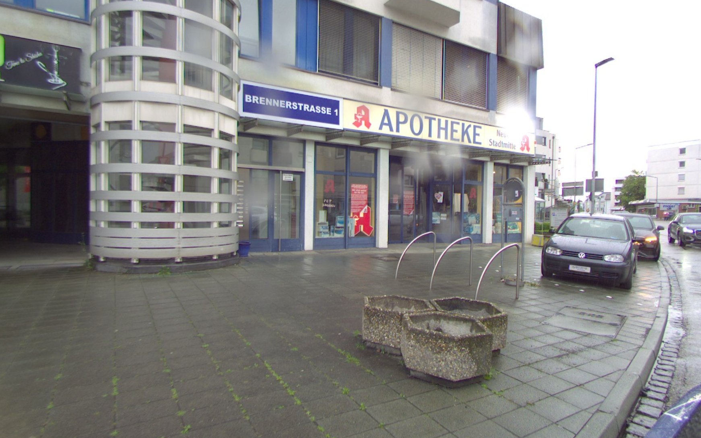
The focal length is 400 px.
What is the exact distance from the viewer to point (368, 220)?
12599mm

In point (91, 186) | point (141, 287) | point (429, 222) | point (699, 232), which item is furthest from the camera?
point (699, 232)

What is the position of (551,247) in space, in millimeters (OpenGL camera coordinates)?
(4346, -588, -8593)

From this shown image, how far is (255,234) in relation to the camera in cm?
1231

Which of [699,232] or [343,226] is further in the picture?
[699,232]

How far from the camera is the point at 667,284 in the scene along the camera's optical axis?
28.1 feet

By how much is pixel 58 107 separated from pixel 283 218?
6.22 meters

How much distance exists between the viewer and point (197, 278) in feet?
23.2

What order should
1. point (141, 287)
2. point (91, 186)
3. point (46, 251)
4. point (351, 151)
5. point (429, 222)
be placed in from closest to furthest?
point (141, 287) < point (91, 186) < point (46, 251) < point (351, 151) < point (429, 222)

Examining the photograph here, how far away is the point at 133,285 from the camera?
631 cm

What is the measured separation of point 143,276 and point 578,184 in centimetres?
4684

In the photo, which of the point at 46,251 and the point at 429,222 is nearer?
the point at 46,251

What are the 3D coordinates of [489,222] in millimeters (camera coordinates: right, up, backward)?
(5257, -114, -15056)

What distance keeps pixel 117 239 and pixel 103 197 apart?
79cm

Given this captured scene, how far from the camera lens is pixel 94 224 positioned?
8029mm

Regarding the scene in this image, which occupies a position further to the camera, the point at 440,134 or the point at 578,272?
the point at 440,134

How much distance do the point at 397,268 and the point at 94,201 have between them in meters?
6.31

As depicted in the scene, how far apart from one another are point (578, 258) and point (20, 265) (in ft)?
36.3

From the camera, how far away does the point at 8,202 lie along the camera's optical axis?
47.3ft

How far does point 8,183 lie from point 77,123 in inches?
275

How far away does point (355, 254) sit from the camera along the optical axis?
1088 centimetres

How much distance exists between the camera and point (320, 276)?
24.9 feet

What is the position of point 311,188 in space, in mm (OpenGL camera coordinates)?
(-1115, 845, -11447)
